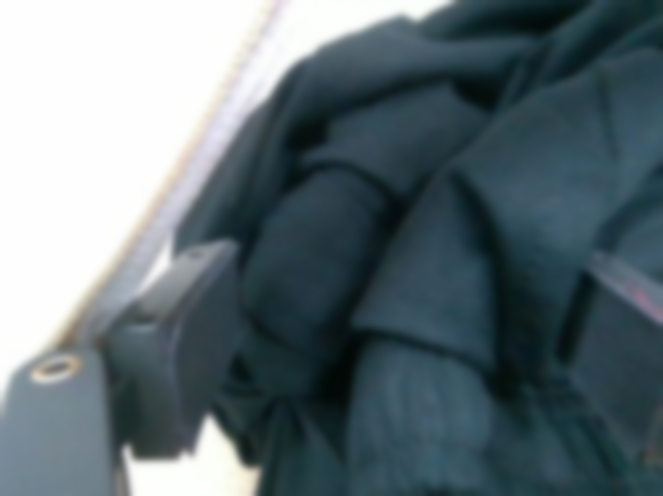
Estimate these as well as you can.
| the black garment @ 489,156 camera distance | 79 millimetres. |
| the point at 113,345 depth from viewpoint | 64 millimetres. |
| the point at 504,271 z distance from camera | 78 millimetres. |
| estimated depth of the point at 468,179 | 78 millimetres. |
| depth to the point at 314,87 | 105 millimetres. |
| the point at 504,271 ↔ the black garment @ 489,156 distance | 20 millimetres. |
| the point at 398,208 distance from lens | 100 millimetres. |
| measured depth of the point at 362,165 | 101 millimetres. |
